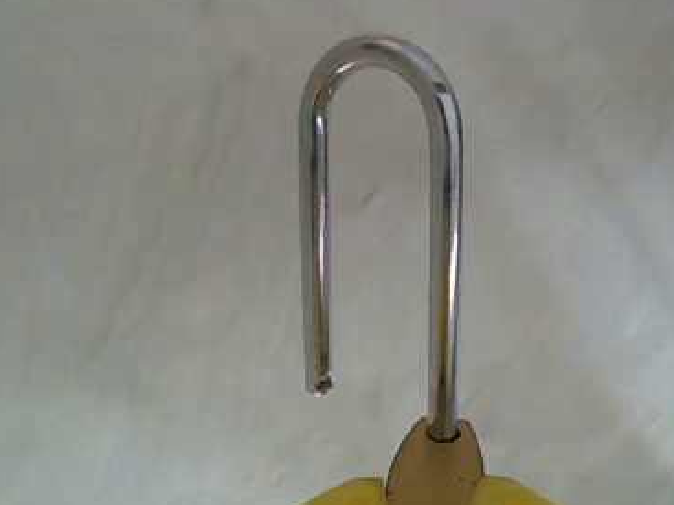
* **sensor-to-pixel <518, 307> distance:** 27 cm
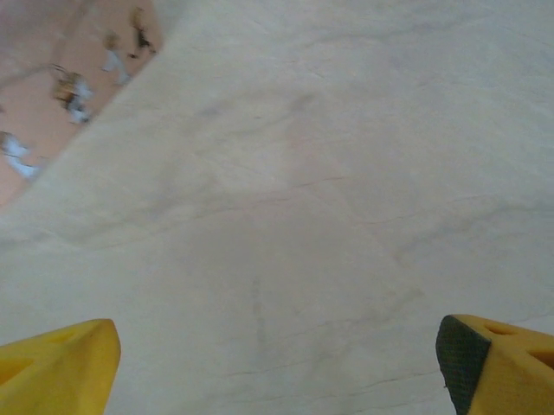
* **sensor-to-pixel <537, 109> distance:** 25 cm
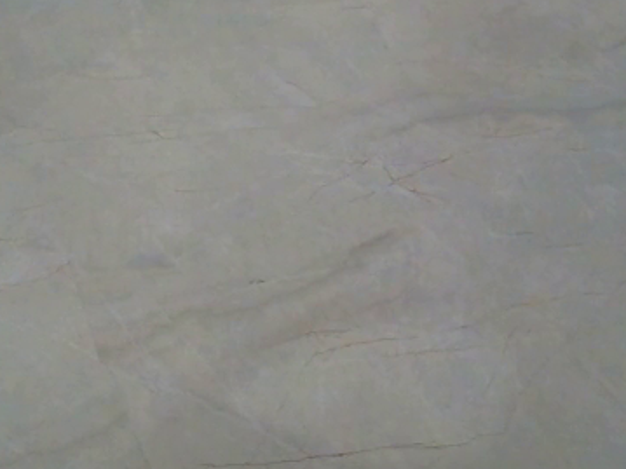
* **sensor-to-pixel <424, 197> distance:** 23 cm
